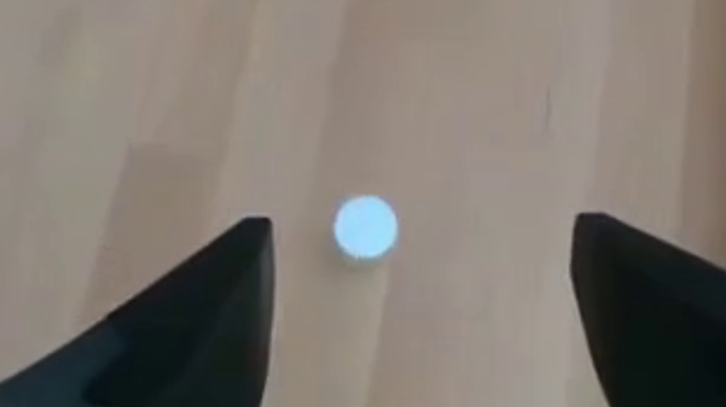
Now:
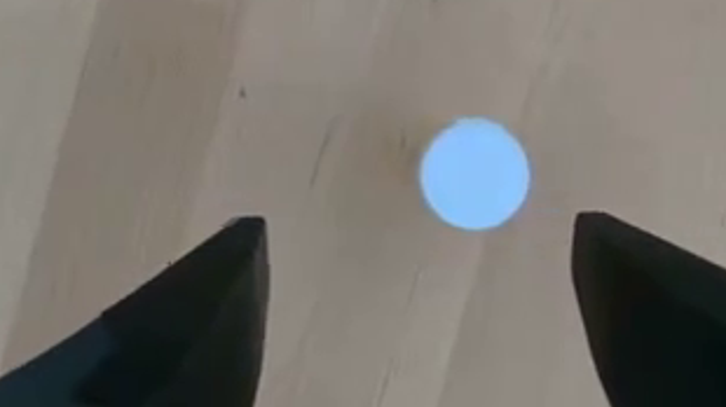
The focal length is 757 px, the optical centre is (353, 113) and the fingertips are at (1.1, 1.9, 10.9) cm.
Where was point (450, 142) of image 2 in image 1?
[350, 207]
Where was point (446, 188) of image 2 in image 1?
[349, 231]
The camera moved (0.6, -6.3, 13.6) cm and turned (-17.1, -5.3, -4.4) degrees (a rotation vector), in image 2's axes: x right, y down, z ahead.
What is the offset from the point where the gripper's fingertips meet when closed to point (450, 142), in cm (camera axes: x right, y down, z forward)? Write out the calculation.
Match in image 1: (350, 207)
Lens distortion: small
Corrected for the turn = (350, 207) rotated by (17.1, 5.3, 4.4) degrees = (422, -19)
Disparity in y = -19 - 142 = -161 px
Pixels from centre = -19 - 113 = -132 px
Depth = (focal length · move down - pixels from centre · move ahead) / disparity = (757 · (-6.3) - (-132) · 13.6) / (-161) = (-4769.1 - (-1795.2)) / (-161) = -2973.9 / (-161) = 18.5 cm
Right of the camera = (x - centre x) · depth / focal length = (450 - 353) · 18.5 / 757 = 2.4 cm
Down from the camera = (y - centre y) · depth / focal length = (142 - 113) · 18.5 / 757 = 0.7 cm
Offset = (right, down, depth) - fingertips = (2.4, 0.7, 18.5) - (1.1, 1.9, 10.9) = (1.3, -1.2, 7.6) cm
Would closing now pinch that exact spot? no
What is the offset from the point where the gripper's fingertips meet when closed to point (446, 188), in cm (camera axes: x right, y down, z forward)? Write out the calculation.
Match in image 1: (349, 231)
Lens distortion: small
Corrected for the turn = (349, 231) rotated by (17.1, 5.3, 4.4) degrees = (419, 6)
Disparity in y = 6 - 188 = -182 px
Pixels from centre = 6 - 113 = -107 px
Depth = (focal length · move down - pixels from centre · move ahead) / disparity = (757 · (-6.3) - (-107) · 13.6) / (-182) = (-4769.1 - (-1455.2)) / (-182) = -3313.9 / (-182) = 18.2 cm
Right of the camera = (x - centre x) · depth / focal length = (446 - 353) · 18.2 / 757 = 2.2 cm
Down from the camera = (y - centre y) · depth / focal length = (188 - 113) · 18.2 / 757 = 1.8 cm
Offset = (right, down, depth) - fingertips = (2.2, 1.8, 18.2) - (1.1, 1.9, 10.9) = (1.1, -0.1, 7.3) cm
Would closing now pinch that exact spot? no
